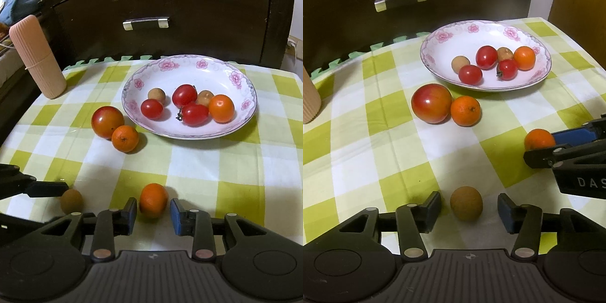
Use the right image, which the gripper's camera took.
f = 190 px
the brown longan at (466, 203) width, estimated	1.1 in
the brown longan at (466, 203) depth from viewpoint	5.9 in
